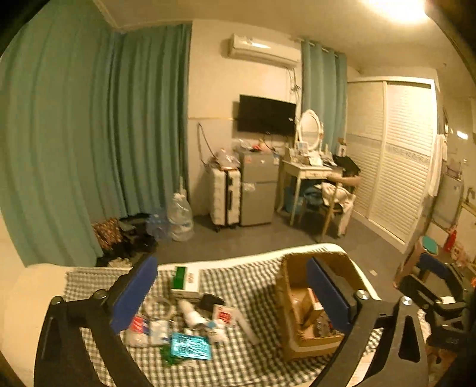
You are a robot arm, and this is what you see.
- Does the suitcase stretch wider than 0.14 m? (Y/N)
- Y.
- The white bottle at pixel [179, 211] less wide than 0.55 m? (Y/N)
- Y.
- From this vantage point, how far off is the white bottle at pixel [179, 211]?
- Relative to the camera, the white bottle at pixel [179, 211] sits at a depth of 1.61 m.
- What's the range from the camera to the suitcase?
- The suitcase appears at a camera distance of 1.74 m.
